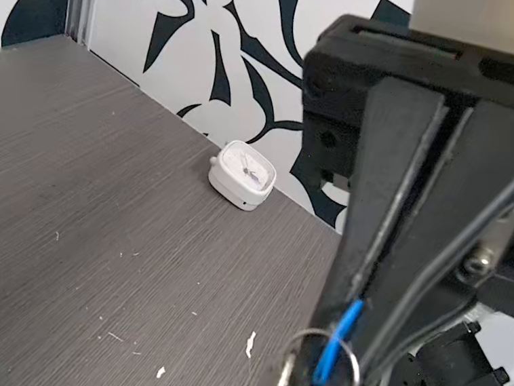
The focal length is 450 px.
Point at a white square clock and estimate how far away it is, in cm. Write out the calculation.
Pixel: (243, 173)
Endpoints: (216, 154), (267, 197)
Size in pixels = sqrt((267 - 216)^2 + (197 - 154)^2) = 67 px
Actual size: about 9.4 cm
Distance = focal length * actual size / size in pixels = 450 * 9.4 / 67 = 63.1 cm
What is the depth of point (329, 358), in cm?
9.8
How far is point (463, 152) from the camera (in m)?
0.108
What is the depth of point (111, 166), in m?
0.630
